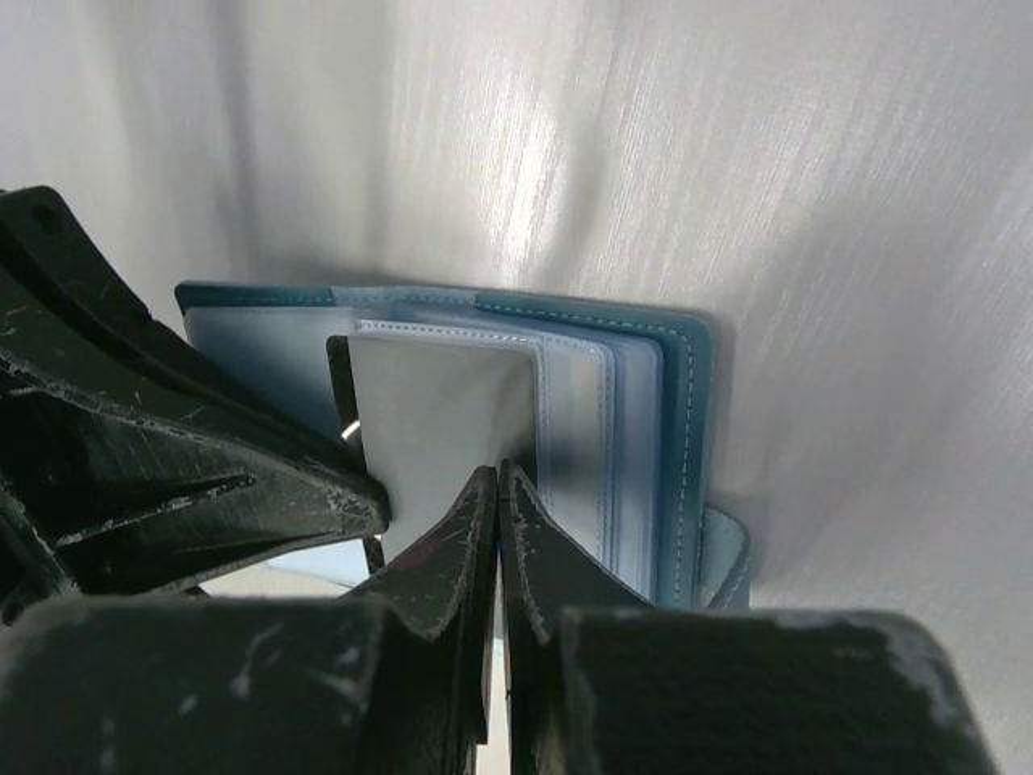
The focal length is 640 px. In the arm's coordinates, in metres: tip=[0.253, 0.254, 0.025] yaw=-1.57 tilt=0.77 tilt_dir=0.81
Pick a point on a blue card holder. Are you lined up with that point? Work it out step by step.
Blue card holder: pixel (701, 544)
Where the gripper would land, going straight down: (533, 456)
Gap right in the image ~ 0.045 m
Gap up in the image ~ -0.007 m
Image right, in the arm's axes = (cos(yaw), sin(yaw)) = (cos(-1.57), sin(-1.57)) = (0.001, -1.000)
Image up, in the arm's axes = (-sin(yaw), cos(yaw)) = (1.000, 0.001)
Move = gap right * image right + gap up * image up = 0.045 * (0.001, -1.000) + (-0.007) * (1.000, 0.001) = (-0.007, -0.045) m
New position = tip + move = (0.253, 0.254) + (-0.007, -0.045) = (0.246, 0.209) m
Distance to move = sqrt((-0.007)**2 + (-0.045)**2) = 0.046 m
Lined up (within 0.02 m)? 0.046 >= 0.02, so no
